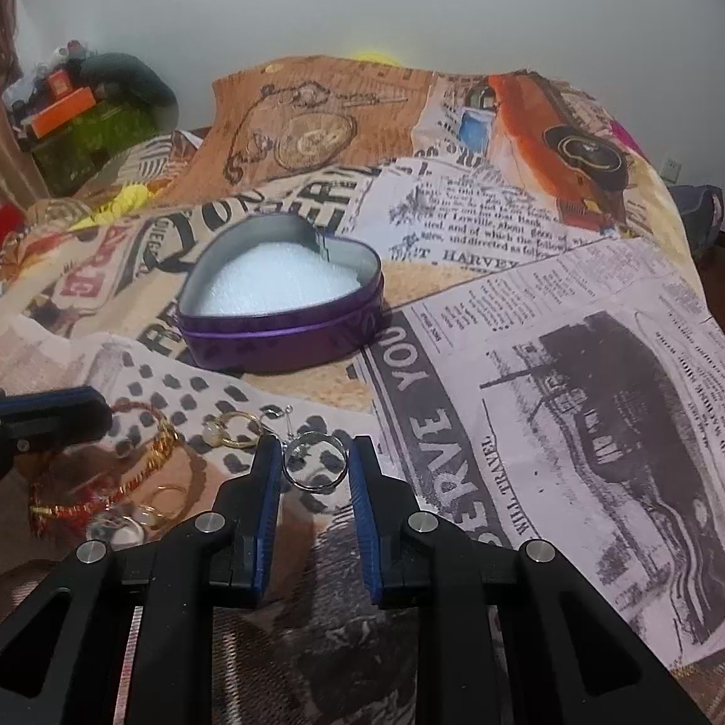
The estimated width of the purple heart tin at column 319, row 333 is 10 centimetres.
The newspaper-print bedspread at column 552, row 382 lies at roughly 15 centimetres from the camera.
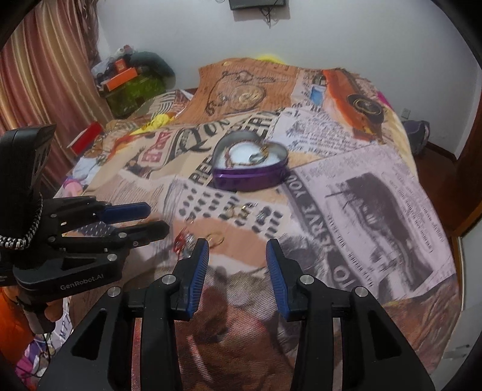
The purple heart tin at column 251, row 178 lies at roughly 22 centimetres from the camera.
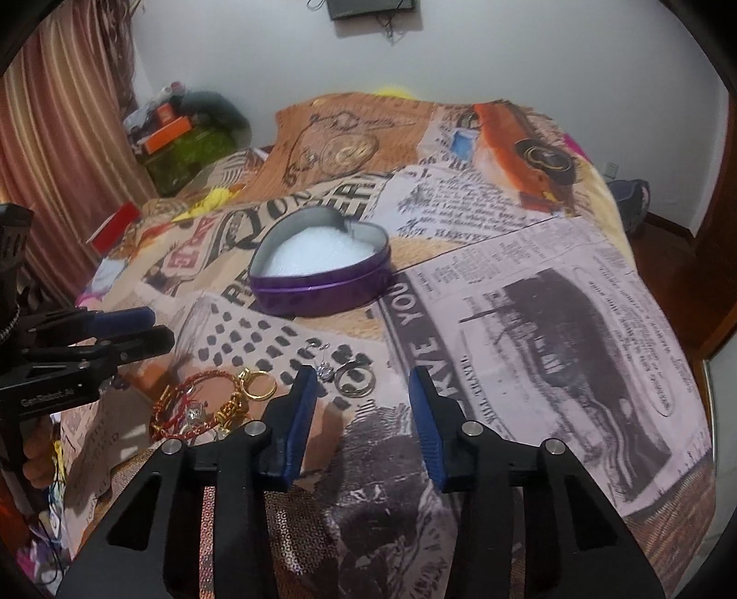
The purple heart tin at column 331, row 292 lies at roughly 18 centimetres from the camera.
